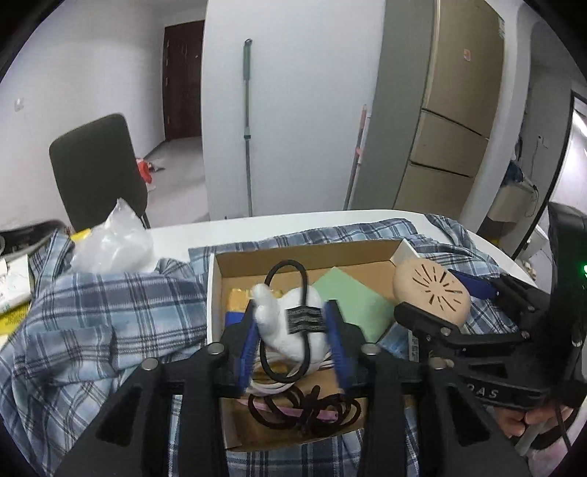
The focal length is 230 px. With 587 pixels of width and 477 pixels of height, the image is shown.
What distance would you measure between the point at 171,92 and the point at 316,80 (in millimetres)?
3105

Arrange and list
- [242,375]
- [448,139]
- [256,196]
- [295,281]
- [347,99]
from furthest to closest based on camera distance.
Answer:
[256,196] > [347,99] > [448,139] > [295,281] > [242,375]

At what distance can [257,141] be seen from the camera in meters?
1.14

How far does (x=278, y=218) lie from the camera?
0.37 meters

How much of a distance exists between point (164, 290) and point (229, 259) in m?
0.08

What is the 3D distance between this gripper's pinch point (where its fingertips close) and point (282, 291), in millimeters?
91

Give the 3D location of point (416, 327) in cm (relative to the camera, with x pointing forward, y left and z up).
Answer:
(12.8, -8.3, -5.3)

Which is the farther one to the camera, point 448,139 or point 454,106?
point 448,139

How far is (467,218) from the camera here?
123.3cm

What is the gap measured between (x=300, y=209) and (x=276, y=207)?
16.2cm

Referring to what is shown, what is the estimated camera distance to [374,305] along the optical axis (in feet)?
0.77

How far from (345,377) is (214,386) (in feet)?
0.14

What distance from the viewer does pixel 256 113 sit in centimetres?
103.1

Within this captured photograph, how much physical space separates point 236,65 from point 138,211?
864mm

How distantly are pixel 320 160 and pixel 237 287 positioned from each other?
3.929ft

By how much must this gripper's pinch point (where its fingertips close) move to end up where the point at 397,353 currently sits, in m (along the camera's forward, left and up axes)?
(0.038, -0.092, -0.059)

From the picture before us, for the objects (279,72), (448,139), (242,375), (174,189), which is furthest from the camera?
(174,189)

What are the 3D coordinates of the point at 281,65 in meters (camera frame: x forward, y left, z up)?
(0.871, 0.059, 0.932)

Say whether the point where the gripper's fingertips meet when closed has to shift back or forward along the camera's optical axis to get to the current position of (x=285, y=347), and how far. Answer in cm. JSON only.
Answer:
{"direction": "back", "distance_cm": 2.5}

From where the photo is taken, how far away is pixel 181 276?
22.1 cm

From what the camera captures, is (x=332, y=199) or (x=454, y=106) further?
(x=332, y=199)

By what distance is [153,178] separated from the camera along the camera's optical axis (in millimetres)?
2083

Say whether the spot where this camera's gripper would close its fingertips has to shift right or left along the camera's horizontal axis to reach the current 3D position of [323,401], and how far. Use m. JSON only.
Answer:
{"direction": "right", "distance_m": 0.024}

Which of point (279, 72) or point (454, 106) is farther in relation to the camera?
point (279, 72)

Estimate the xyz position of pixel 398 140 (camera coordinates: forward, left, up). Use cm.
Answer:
(89.6, -49.8, 50.8)

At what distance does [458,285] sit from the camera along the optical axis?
0.536 feet

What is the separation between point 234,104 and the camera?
3.200 feet
